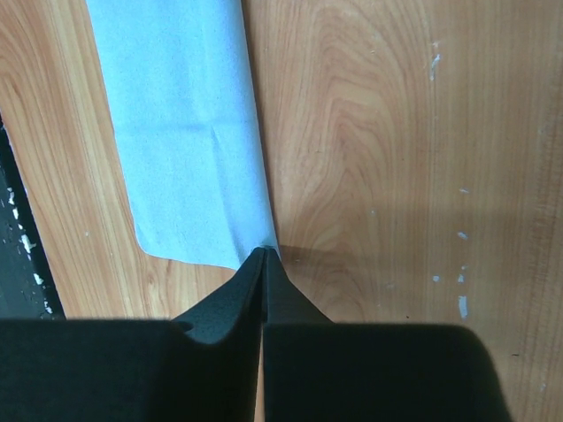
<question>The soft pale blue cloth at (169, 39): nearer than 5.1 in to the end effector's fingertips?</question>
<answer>Yes.</answer>
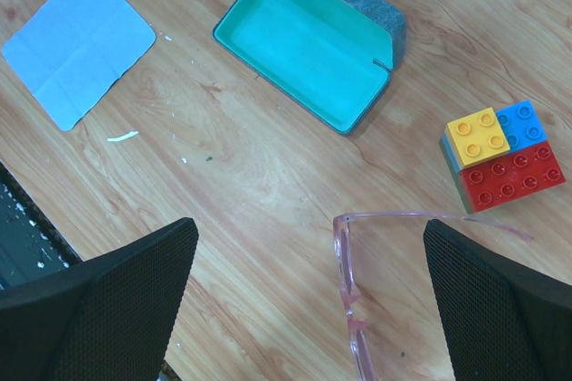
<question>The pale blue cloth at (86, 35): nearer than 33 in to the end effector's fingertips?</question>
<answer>Yes.</answer>
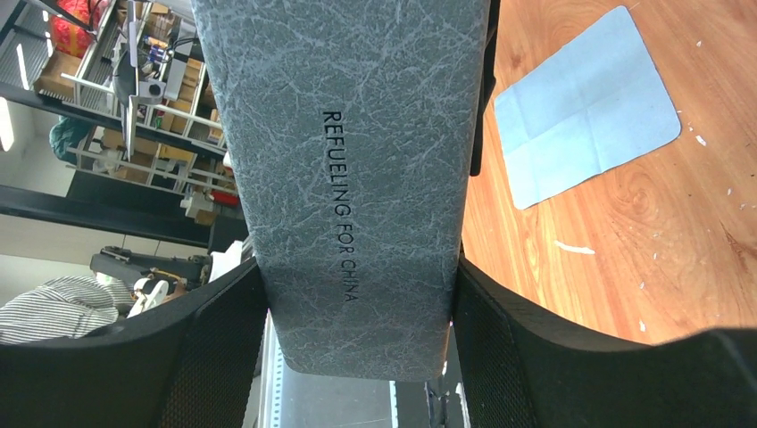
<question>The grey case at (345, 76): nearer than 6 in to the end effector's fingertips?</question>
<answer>Yes.</answer>
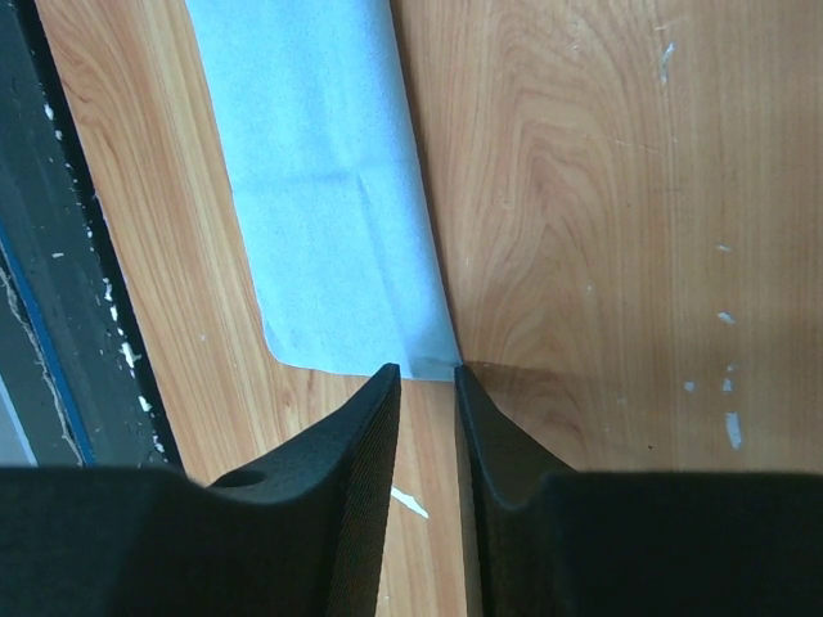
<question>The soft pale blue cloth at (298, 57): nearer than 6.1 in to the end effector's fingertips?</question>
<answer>Yes.</answer>
